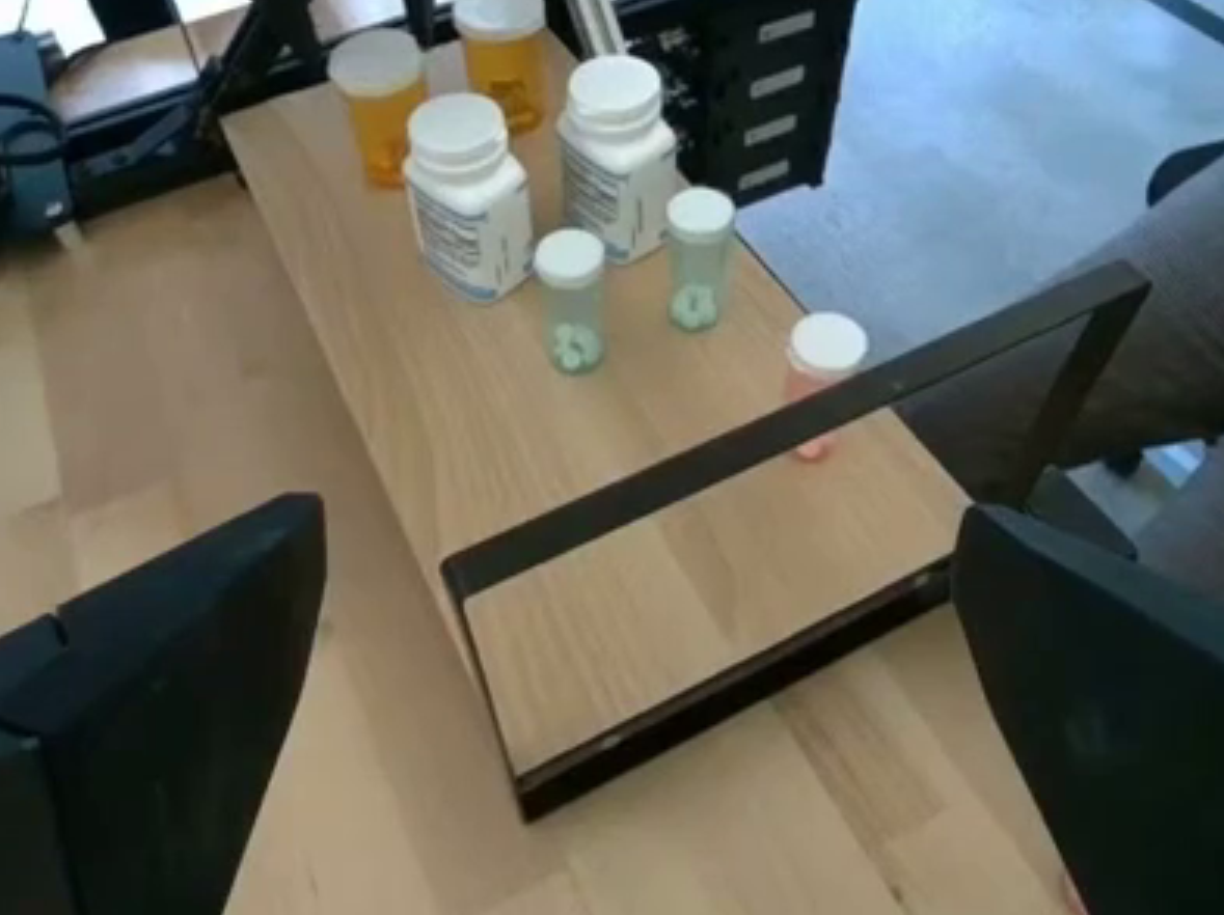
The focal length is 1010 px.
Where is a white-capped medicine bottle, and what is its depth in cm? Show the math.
Position in the image: (462, 172)
Opposite edges: (452, 95), (486, 300)
Size in the image = √((486 - 452)² + (300 - 95)²) = 208 px
Physical size ≈ 9.0 cm
Distance from the camera = focal length × physical size / size in the image = 1010 × 9.0 / 208 = 43.7 cm
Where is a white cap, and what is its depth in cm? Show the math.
Position in the image: (378, 57)
Opposite edges: (332, 74), (420, 52)
Size in the image = √((420 - 332)² + (74 - 52)²) = 91 px
Physical size ≈ 4.2 cm
Distance from the camera = focal length × physical size / size in the image = 1010 × 4.2 / 91 = 46.6 cm
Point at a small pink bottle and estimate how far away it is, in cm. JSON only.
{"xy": [830, 343], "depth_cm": 35.1}
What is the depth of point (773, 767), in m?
0.36
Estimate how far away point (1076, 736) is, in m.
0.09
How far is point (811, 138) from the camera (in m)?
0.77
